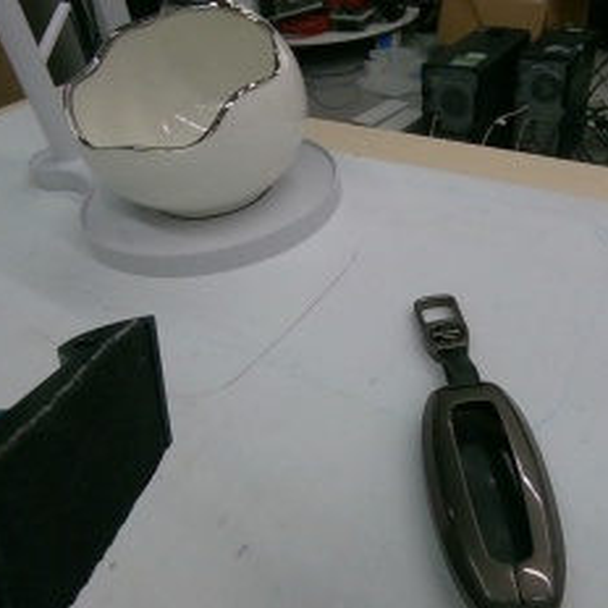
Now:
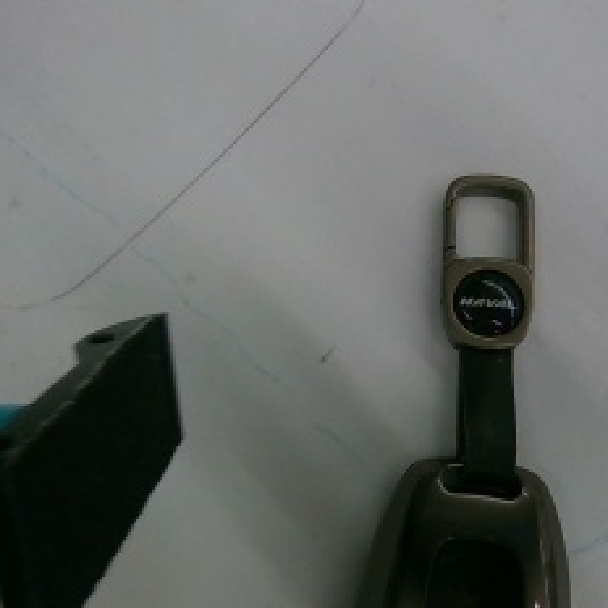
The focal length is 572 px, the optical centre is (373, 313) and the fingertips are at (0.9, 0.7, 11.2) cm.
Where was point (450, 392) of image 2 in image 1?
[441, 379]
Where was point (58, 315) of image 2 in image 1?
[226, 394]
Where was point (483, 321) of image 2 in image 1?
[447, 337]
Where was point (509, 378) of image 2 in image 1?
[467, 357]
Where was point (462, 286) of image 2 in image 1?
[433, 330]
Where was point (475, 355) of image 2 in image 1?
[447, 353]
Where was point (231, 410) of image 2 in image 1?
[328, 412]
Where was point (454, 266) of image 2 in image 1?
[427, 326]
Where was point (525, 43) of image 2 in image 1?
[434, 256]
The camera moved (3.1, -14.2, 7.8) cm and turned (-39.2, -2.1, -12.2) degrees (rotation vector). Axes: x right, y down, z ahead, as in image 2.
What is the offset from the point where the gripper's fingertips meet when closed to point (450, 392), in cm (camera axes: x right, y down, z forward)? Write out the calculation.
Match in image 1: (441, 379)
Lens distortion: small
With the camera's turn undone = (441, 379) rotated by (39.2, 2.1, 12.2) degrees = (506, -30)
Shift in y = -30 − 392 = -422 px
Pixels from centre = -30 − 313 = -343 px
Depth = (focal length × move down − pixels from centre × move ahead) ÷ shift = (572 × (-14.2) − (-343) × 7.8) ÷ (-422) = (-8122.4 − (-2675.4)) ÷ (-422) = -5447 ÷ (-422) = 12.9 cm
Right of the camera = (x − centre x) × depth ÷ focal length = (450 − 373) × 12.9 ÷ 572 = 1.7 cm
Down from the camera = (y − centre y) × depth ÷ focal length = (392 − 313) × 12.9 ÷ 572 = 1.8 cm
Offset = (right, down, depth) − fingertips = (1.7, 1.8, 12.9) − (0.9, 0.7, 11.2) = (0.8, 1.1, 1.7) cm
Between the fingers? maybe
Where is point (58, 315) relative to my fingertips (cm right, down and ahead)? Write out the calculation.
Match in image 1: (226, 394)
Lens distortion: small
With the camera's turn undone = (226, 394) rotated by (39.2, 2.1, 12.2) degrees = (257, -68)
Shift in y = -68 − 315 = -383 px
Pixels from centre = -68 − 313 = -381 px
Depth = (focal length × move down − pixels from centre × move ahead) ÷ shift = (572 × (-14.2) − (-381) × 7.8) ÷ (-383) = (-8122.4 − (-2971.8)) ÷ (-383) = -5150.6 ÷ (-383) = 13.4 cm
Right of the camera = (x − centre x) × depth ÷ focal length = (58 − 373) × 13.4 ÷ 572 = -7.4 cm
Down from the camera = (y − centre y) × depth ÷ focal length = (315 − 313) × 13.4 ÷ 572 = 0.0 cm
Offset = (right, down, depth) − fingertips = (-7.4, 0.0, 13.4) − (0.9, 0.7, 11.2) = (-8.3, -0.7, 2.2) cm
Between the fingers? no
